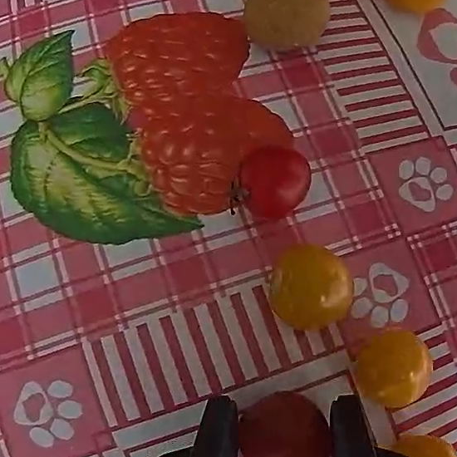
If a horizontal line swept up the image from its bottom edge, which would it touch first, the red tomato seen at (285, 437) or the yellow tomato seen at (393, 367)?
The red tomato.

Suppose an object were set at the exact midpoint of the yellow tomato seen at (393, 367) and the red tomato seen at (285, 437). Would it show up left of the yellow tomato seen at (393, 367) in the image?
Yes.

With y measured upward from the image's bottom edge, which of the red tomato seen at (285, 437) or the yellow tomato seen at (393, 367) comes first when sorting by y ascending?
The red tomato.

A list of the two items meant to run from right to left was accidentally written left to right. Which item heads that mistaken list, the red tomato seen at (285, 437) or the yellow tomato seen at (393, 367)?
The red tomato.

